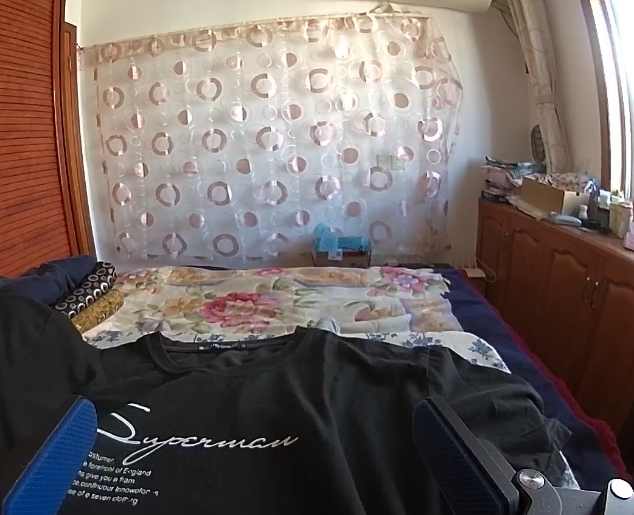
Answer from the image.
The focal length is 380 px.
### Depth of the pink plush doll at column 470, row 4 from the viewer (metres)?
No pink plush doll visible

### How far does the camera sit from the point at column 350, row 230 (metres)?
2.16

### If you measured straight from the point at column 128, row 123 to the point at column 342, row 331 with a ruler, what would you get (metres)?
1.78

